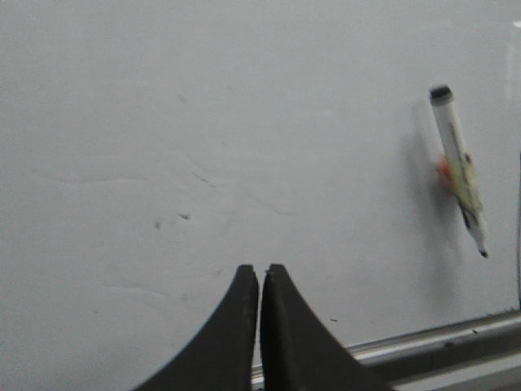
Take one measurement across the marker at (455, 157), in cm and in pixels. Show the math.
Actual size ≈ 12.0 cm
Edge pixels: (440, 85), (472, 236)
Apparent size = √((472 − 440)² + (236 − 85)²) = 154 px
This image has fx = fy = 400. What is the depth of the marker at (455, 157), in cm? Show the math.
Distance = focal length × actual size ÷ apparent size = 400 × 12.0 ÷ 154 = 31.2 cm
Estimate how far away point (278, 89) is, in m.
0.261
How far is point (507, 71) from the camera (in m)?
0.314
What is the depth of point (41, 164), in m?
0.229
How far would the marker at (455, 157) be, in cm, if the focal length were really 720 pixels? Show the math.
Distance = focal length × actual size ÷ apparent size = 720 × 12.0 ÷ 154 = 56.1 cm
